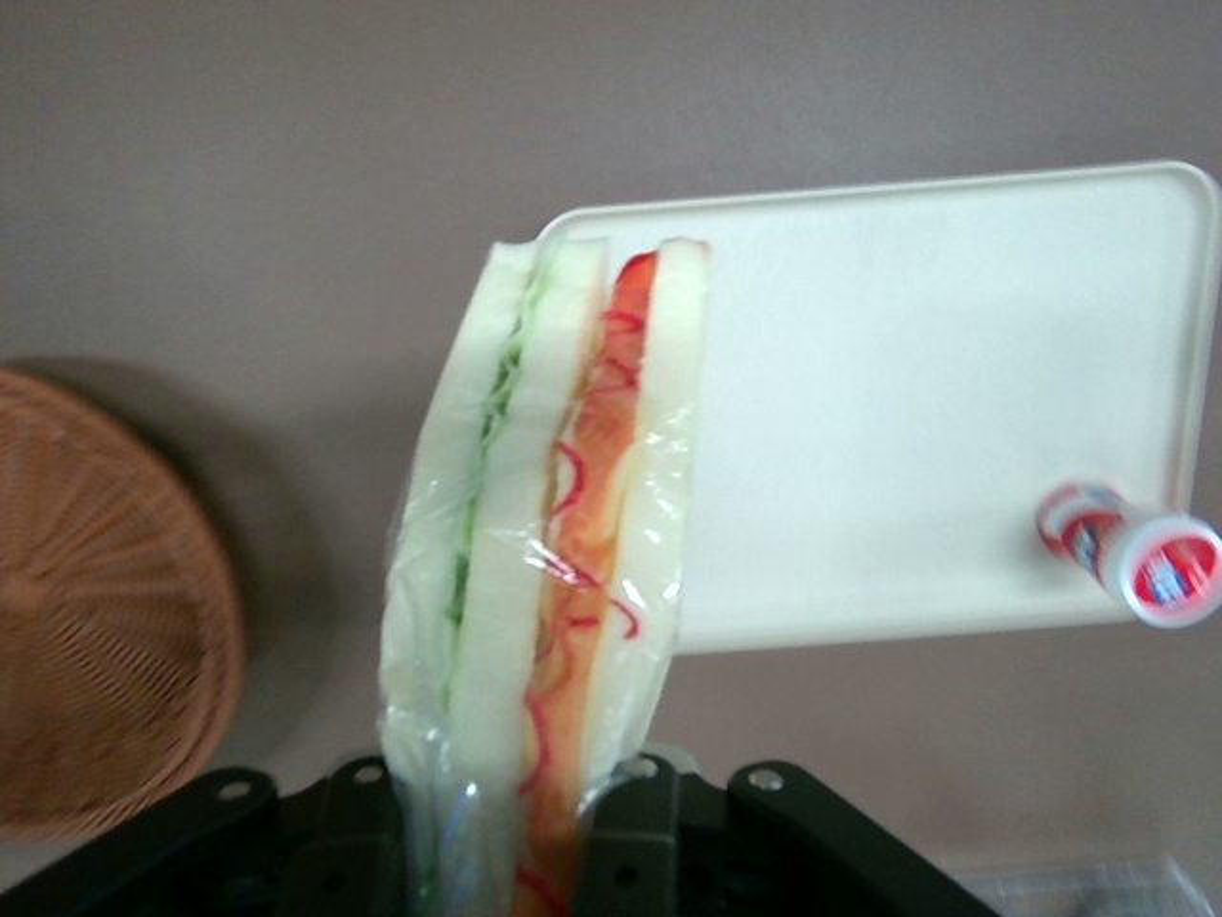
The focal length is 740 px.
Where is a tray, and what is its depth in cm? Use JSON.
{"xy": [936, 352], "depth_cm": 42.4}
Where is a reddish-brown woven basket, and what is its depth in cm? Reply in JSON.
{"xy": [121, 616], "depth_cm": 45.6}
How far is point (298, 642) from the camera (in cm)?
47.7
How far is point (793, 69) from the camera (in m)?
0.390
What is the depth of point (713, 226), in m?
0.409
